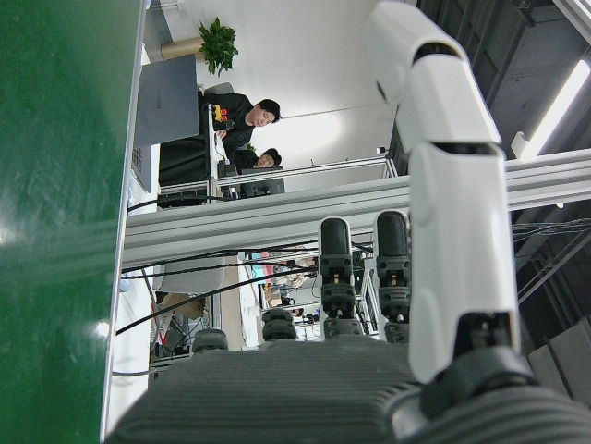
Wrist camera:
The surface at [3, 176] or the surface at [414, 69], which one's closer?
surface at [414, 69]
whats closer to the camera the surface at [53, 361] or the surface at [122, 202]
surface at [53, 361]
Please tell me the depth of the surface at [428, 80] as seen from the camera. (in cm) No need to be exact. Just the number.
10
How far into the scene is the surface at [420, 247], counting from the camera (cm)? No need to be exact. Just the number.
10
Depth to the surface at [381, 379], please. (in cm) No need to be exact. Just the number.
13
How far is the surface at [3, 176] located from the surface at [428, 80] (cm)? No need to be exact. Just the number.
22
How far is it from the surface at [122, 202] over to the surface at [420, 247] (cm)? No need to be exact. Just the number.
35
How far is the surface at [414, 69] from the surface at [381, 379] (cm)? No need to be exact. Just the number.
9
